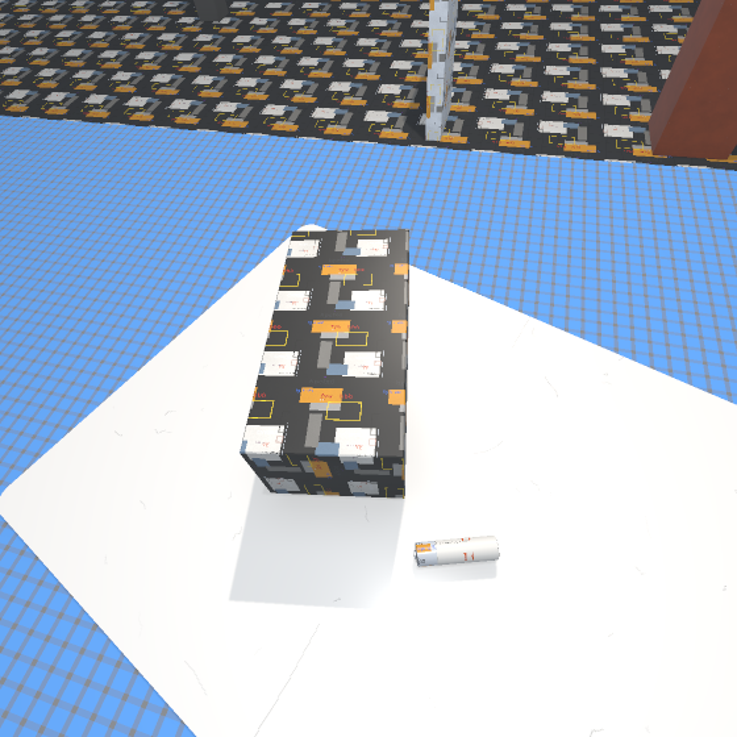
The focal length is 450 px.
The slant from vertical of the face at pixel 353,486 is 0°.
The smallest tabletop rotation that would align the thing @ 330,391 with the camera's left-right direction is 86°.
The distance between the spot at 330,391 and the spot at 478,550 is 5.2 in.
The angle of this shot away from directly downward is 34°.
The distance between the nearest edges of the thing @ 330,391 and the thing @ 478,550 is 1.2 in.
